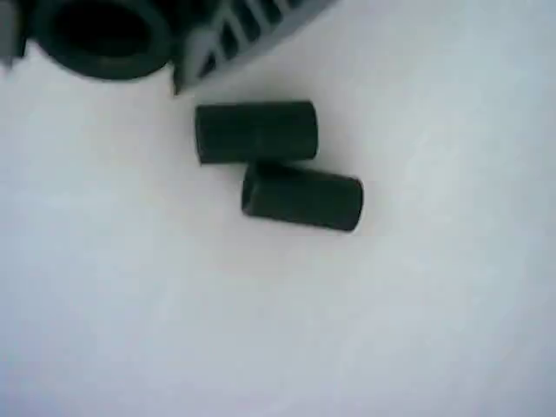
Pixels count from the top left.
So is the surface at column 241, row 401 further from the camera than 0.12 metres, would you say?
Yep.
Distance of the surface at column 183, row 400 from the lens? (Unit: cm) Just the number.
22.6
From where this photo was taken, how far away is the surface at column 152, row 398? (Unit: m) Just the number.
0.227
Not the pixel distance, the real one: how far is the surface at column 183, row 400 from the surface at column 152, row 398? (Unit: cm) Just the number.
1.8
